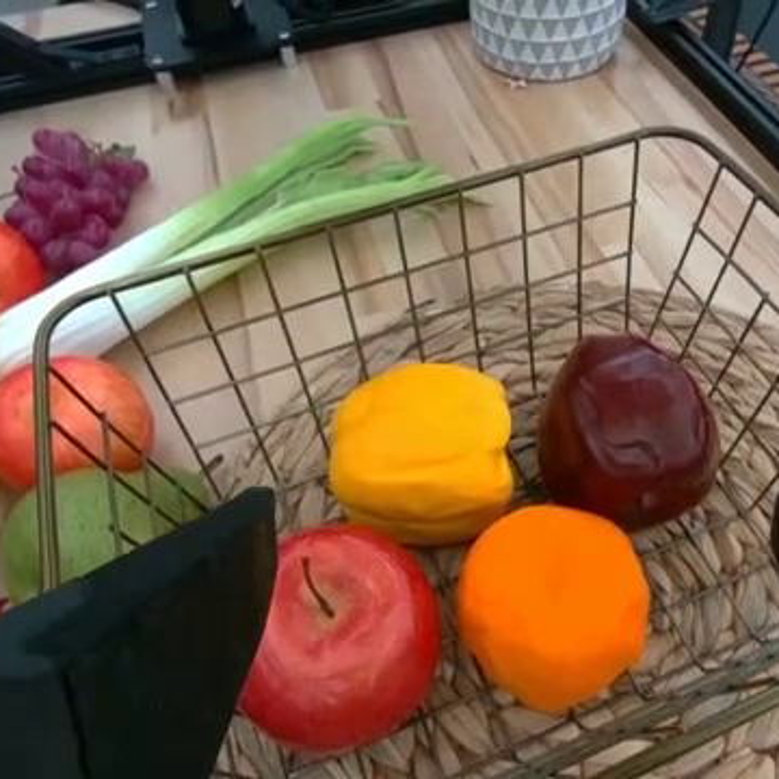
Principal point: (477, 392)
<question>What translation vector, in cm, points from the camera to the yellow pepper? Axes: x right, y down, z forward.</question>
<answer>[-2.0, 3.2, 28.1]</answer>
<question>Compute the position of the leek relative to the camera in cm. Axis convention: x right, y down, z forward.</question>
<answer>[-11.1, -13.2, 45.7]</answer>
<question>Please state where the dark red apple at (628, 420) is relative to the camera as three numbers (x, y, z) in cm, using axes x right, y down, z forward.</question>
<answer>[6.4, 1.1, 28.4]</answer>
